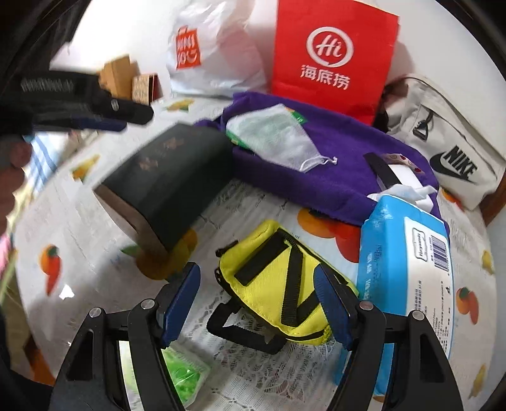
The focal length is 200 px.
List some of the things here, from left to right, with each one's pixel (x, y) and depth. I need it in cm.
black box: [157, 194]; 12.3 cm
yellow pouch: [268, 274]; 13.4 cm
purple cloth: [340, 192]; 16.9 cm

